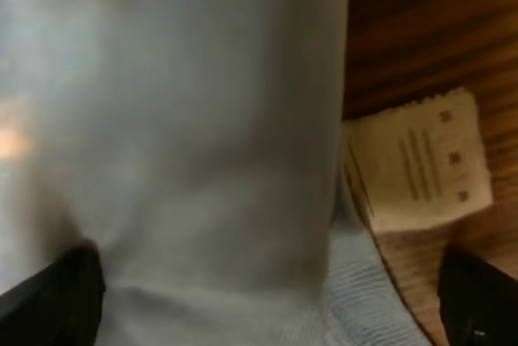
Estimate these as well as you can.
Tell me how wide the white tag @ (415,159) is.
1.0 in
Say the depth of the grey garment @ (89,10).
It's roughly 3.0 in from the lens.
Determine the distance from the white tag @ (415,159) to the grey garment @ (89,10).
Roughly 2.5 in in a straight line.
